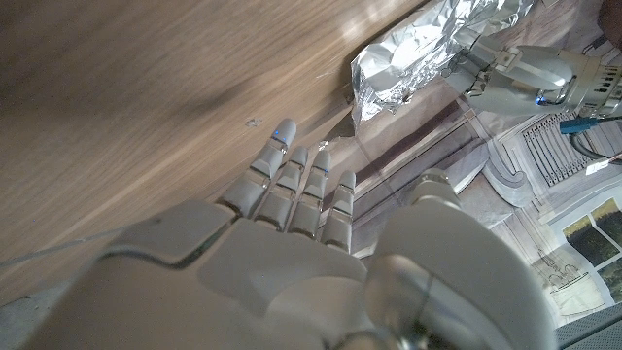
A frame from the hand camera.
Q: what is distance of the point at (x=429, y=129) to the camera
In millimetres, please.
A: 672 mm
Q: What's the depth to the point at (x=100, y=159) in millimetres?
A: 154 mm
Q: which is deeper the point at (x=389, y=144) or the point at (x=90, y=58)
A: the point at (x=389, y=144)
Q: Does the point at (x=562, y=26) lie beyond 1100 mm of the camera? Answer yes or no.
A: no
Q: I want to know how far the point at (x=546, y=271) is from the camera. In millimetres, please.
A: 648 mm
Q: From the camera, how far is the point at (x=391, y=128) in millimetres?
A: 693 mm
